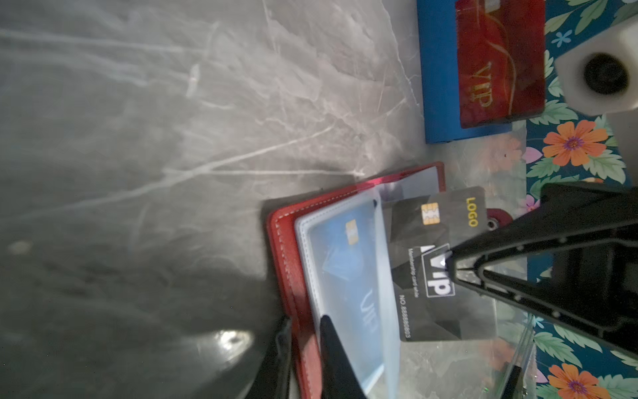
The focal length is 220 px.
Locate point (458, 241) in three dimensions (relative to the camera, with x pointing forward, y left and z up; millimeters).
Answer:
(121, -82, -21)

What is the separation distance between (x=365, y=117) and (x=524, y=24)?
0.428ft

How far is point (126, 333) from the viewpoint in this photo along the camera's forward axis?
0.209 feet

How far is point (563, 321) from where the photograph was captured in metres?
0.109

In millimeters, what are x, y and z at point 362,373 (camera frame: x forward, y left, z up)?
(115, -27, -84)

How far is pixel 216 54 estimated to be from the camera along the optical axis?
0.078 m

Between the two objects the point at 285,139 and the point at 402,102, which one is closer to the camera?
the point at 285,139

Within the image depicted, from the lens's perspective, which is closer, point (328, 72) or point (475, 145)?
point (328, 72)

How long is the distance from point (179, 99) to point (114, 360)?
7.4cm

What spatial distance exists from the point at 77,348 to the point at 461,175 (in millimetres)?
284

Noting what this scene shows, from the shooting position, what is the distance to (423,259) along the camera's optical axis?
12.8 cm

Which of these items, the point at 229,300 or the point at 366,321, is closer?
the point at 229,300

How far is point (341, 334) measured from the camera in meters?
0.107

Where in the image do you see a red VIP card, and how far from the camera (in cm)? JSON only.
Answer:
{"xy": [501, 58], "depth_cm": 15.7}

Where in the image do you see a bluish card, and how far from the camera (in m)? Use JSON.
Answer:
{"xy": [345, 262], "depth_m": 0.109}

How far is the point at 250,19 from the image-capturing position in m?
0.086

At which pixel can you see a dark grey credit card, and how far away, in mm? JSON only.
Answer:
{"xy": [431, 269], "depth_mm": 128}

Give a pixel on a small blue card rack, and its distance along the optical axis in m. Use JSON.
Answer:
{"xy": [438, 69], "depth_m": 0.167}

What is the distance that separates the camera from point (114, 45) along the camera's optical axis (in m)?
0.062

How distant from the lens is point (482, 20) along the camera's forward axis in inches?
6.21

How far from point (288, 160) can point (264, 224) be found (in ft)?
0.093
